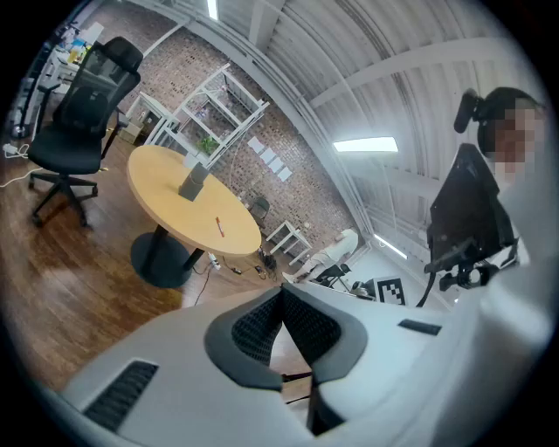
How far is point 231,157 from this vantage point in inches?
92.16

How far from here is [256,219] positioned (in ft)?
8.557

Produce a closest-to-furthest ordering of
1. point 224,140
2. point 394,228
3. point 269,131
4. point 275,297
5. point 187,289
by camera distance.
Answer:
1. point 275,297
2. point 187,289
3. point 224,140
4. point 269,131
5. point 394,228

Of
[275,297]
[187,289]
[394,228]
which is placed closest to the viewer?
[275,297]

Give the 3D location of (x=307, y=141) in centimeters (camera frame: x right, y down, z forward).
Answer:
(57.6, -171.7, 253.1)

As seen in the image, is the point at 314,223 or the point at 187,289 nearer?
the point at 187,289

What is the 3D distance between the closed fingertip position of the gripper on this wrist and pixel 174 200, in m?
0.568

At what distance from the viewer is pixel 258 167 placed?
2566 millimetres

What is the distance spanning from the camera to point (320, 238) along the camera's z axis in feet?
12.707

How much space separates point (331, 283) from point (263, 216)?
2.108 meters

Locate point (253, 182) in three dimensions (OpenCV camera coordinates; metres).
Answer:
(-0.550, -0.845, 2.673)

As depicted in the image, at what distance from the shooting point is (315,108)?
1.970 m

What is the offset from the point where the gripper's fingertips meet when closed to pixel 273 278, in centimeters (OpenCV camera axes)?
(-10.8, 87.1, 193.3)

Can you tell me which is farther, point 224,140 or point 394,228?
point 394,228

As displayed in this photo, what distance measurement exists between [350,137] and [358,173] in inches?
38.55

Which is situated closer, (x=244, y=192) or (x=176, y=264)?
(x=176, y=264)

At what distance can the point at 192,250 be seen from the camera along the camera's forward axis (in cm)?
118.0

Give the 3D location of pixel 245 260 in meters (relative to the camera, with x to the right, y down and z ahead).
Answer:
(-0.490, 0.553, 1.822)

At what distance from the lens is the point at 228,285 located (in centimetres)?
122.4

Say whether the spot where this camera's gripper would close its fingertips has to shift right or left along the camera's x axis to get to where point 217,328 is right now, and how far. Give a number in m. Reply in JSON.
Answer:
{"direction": "left", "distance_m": 0.038}

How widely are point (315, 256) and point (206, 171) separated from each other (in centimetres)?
245.0

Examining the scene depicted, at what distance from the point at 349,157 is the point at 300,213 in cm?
174.7

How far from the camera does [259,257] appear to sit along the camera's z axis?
225.2 cm

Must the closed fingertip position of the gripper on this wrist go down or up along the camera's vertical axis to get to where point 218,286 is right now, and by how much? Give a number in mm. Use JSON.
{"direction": "down", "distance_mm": 567}

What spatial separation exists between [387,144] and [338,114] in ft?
4.099

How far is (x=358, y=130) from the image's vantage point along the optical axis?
68.44 inches

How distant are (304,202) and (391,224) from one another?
7.584ft
